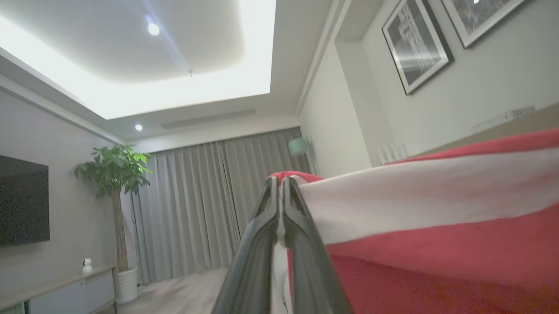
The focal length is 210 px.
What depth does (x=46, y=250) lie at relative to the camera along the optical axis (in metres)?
1.822

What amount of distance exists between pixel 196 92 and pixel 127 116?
3.366 feet

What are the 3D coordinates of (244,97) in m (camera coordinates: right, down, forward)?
(-0.505, -0.984, 3.032)

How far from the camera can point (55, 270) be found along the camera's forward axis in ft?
6.133

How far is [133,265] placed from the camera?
9.625 ft

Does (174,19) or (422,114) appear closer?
(422,114)

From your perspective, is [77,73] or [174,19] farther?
[77,73]

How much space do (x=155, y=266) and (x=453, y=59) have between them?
4.084m

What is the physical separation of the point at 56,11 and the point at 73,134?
1500mm

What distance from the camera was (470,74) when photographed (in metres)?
1.040

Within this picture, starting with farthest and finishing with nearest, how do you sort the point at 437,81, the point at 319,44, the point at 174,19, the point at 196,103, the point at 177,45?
the point at 196,103
the point at 319,44
the point at 177,45
the point at 174,19
the point at 437,81

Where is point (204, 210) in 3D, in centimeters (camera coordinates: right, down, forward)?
(-122.2, 70.9, 344.4)

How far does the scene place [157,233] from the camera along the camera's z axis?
129.91 inches

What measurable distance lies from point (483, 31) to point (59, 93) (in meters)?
3.356

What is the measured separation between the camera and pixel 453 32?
1.073 meters

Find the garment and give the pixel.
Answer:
[437, 244]

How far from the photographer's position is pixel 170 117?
3.132 metres

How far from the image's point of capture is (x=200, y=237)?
3.355m
